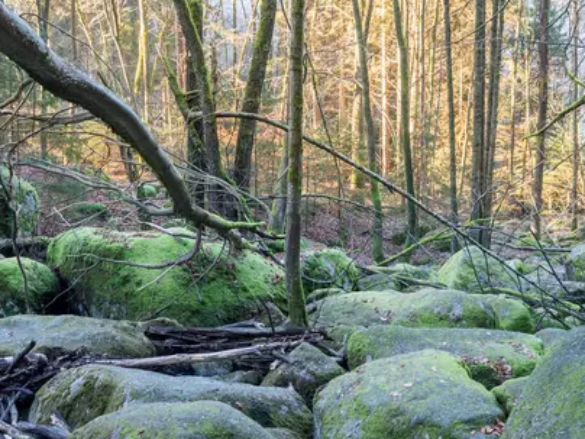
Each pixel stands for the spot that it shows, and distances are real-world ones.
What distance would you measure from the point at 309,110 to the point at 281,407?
63.7 ft

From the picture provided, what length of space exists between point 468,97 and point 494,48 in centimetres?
971

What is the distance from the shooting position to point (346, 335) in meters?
5.46

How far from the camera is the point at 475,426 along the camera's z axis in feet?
11.5

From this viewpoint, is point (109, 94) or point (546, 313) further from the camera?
point (546, 313)

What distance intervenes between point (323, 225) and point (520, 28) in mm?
9702

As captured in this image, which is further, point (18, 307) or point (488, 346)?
point (18, 307)

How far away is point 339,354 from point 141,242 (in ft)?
8.64

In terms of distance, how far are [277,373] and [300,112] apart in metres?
1.92

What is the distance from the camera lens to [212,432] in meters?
3.28

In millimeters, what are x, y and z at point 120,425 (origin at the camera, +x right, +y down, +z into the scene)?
(-819, 980, 3273)

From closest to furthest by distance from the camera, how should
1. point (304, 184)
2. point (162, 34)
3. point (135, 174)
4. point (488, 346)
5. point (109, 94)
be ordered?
1. point (109, 94)
2. point (488, 346)
3. point (135, 174)
4. point (304, 184)
5. point (162, 34)

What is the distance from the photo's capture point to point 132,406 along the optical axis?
3.58 meters

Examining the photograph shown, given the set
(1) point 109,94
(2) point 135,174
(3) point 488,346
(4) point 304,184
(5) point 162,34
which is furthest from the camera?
(5) point 162,34

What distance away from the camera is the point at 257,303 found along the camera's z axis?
668 cm

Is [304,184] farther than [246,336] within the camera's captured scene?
Yes

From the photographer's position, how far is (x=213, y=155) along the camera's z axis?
21.5 feet

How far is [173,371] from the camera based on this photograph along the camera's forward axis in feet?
16.4

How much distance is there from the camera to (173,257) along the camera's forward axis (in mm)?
6754

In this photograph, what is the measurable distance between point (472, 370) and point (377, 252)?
696cm

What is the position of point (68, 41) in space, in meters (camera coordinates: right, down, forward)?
(-6.93, -5.52, 20.85)

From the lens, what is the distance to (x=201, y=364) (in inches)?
202

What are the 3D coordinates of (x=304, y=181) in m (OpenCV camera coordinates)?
(0.28, -0.89, 16.32)
